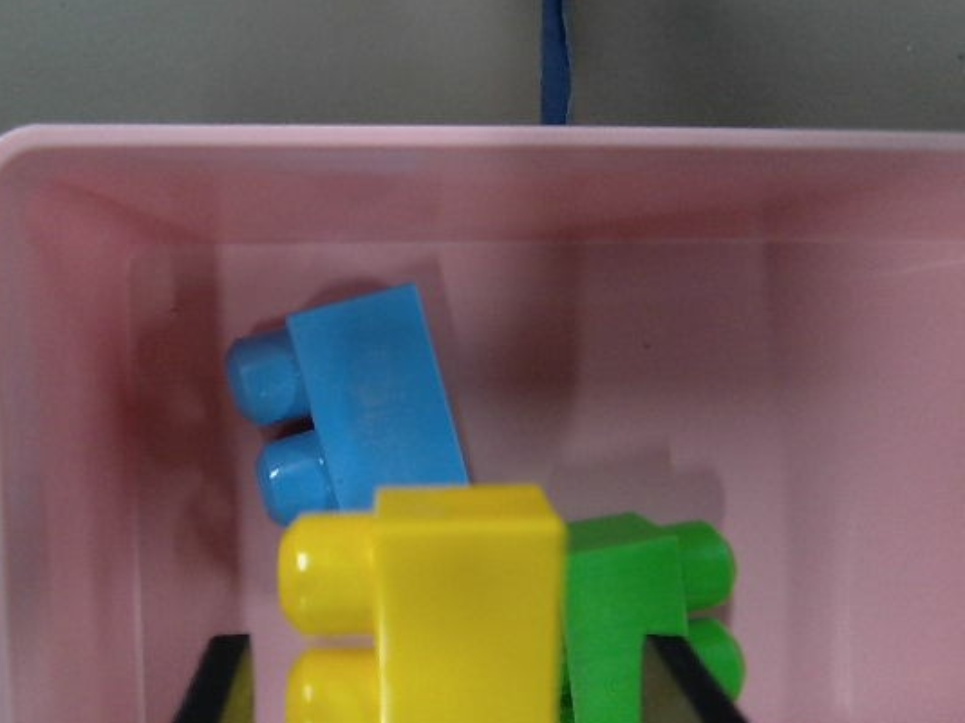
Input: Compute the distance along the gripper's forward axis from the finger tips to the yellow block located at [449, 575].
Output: 0.6 centimetres
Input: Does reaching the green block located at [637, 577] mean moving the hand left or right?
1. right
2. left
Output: 1. right
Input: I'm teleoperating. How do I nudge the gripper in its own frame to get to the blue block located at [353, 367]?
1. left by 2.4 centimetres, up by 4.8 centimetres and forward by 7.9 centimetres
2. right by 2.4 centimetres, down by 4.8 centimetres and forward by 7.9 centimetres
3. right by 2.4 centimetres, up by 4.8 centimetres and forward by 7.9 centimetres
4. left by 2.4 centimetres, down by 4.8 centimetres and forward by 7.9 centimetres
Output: 1. left by 2.4 centimetres, up by 4.8 centimetres and forward by 7.9 centimetres
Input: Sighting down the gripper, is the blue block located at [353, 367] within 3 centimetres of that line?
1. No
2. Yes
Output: 1. No
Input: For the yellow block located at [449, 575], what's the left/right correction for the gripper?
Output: Left by 0.1 centimetres
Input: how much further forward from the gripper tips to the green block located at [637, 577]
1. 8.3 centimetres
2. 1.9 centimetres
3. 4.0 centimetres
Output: 1. 8.3 centimetres
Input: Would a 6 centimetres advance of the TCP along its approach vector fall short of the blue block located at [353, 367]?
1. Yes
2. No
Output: 1. Yes
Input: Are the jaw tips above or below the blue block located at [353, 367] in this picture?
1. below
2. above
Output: 1. below
